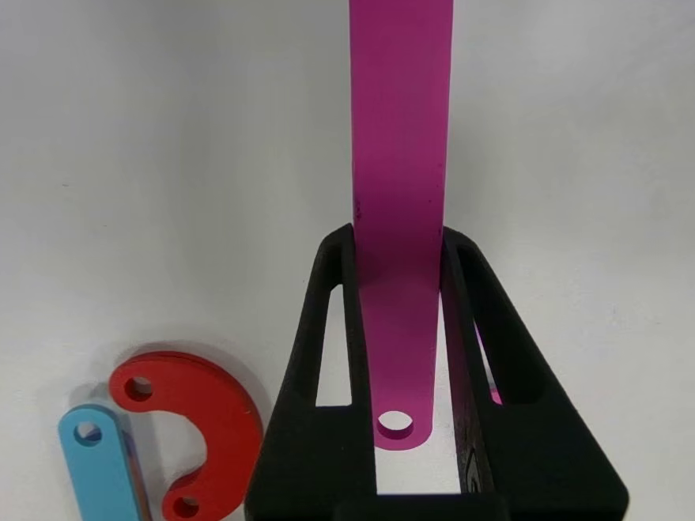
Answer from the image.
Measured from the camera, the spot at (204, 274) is 181 millimetres away.
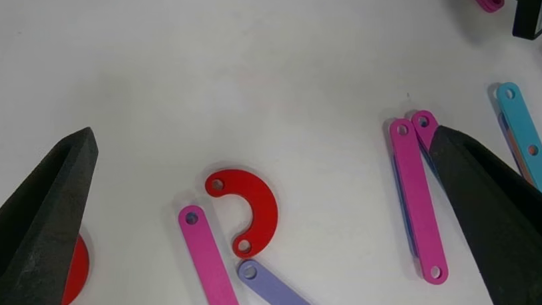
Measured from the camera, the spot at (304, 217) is 336 millimetres away.
